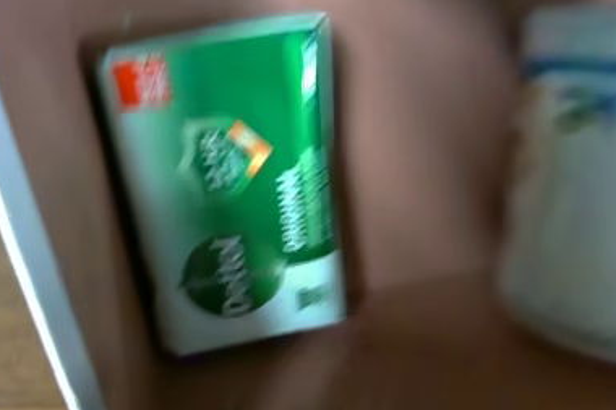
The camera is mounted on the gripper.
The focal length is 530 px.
The width across the green soap carton works out to 5.4 centimetres.
Physically, the green soap carton is about 8.7 centimetres in length.
